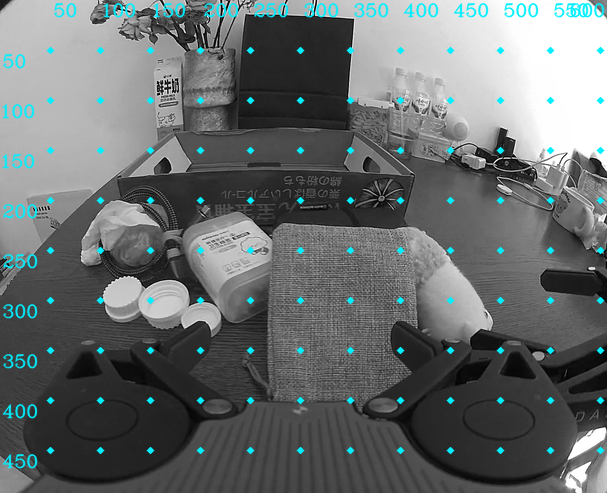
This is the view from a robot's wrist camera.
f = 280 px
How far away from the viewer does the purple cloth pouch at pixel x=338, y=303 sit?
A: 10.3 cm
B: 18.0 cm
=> B: 18.0 cm
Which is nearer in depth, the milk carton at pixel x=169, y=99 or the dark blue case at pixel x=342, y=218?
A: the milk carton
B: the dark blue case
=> B: the dark blue case
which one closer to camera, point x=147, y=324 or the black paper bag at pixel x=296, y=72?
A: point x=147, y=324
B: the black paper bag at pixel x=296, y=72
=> A: point x=147, y=324
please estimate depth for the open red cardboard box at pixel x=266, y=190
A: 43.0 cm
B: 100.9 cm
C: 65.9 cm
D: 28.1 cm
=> D: 28.1 cm
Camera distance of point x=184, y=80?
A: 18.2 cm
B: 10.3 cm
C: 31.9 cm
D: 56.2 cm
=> D: 56.2 cm
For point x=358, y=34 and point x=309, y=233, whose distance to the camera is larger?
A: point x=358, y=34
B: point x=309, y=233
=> A: point x=358, y=34
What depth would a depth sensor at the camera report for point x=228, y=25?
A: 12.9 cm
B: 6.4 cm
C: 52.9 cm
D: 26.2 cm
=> C: 52.9 cm
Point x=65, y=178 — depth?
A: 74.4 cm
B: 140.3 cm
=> A: 74.4 cm
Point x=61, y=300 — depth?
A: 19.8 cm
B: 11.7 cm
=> A: 19.8 cm
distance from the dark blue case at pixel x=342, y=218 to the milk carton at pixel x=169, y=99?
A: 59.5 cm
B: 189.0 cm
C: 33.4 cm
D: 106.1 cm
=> A: 59.5 cm
